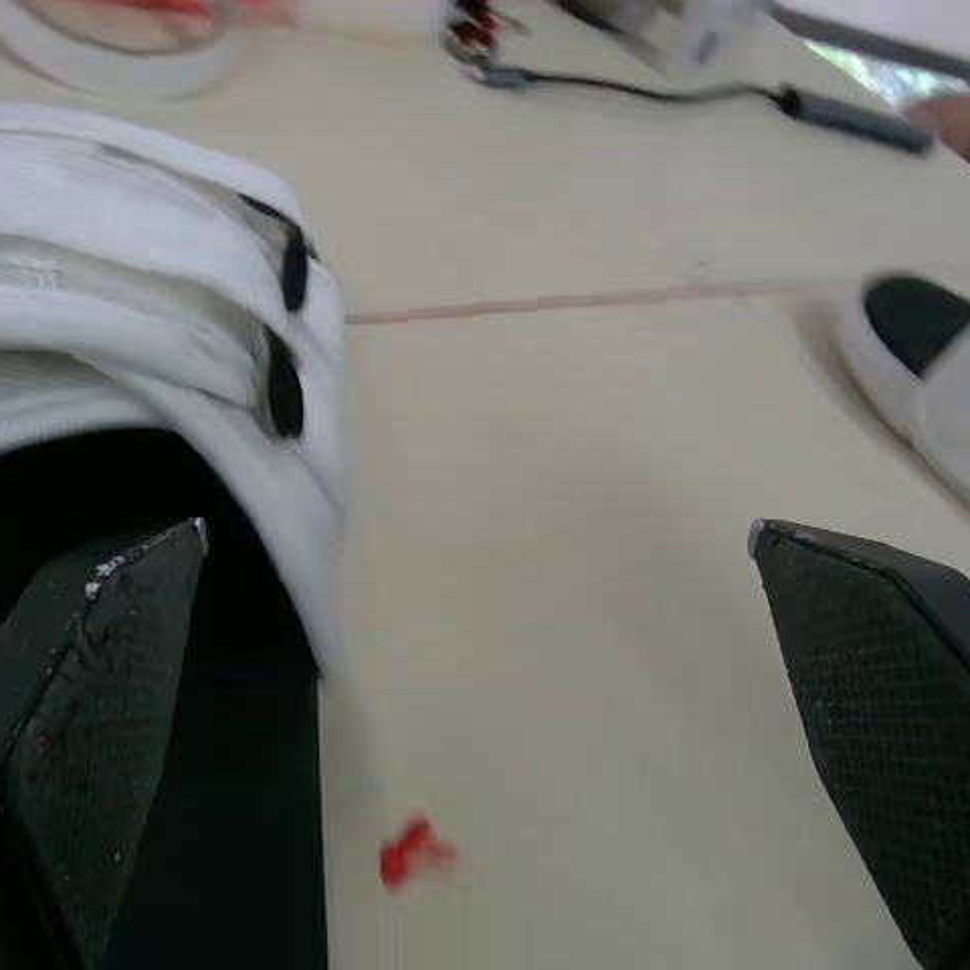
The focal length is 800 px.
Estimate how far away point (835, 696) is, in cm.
8.2
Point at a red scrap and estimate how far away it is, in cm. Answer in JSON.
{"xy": [409, 851], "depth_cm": 13.8}
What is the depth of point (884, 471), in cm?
26.7
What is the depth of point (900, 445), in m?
0.28
